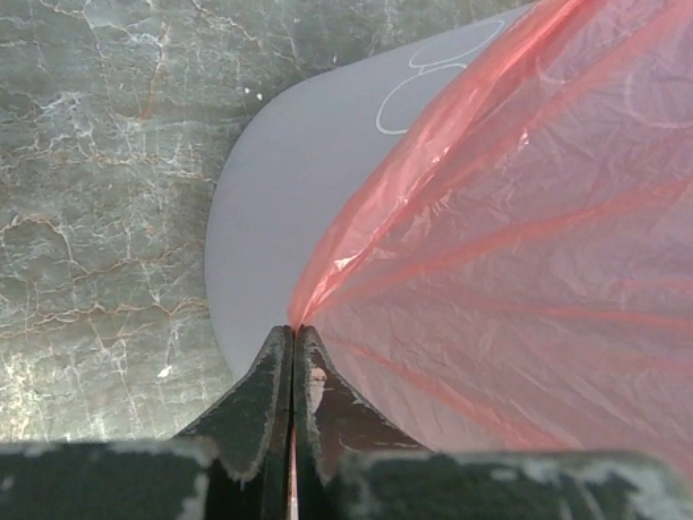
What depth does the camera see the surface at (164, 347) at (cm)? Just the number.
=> 23.7
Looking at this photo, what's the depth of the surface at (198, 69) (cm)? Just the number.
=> 23.9
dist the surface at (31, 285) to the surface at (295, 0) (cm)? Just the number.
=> 17.9
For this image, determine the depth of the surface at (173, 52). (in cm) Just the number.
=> 23.0
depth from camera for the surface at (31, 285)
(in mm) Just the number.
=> 196
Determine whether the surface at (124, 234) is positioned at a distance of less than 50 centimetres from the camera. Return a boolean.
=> True
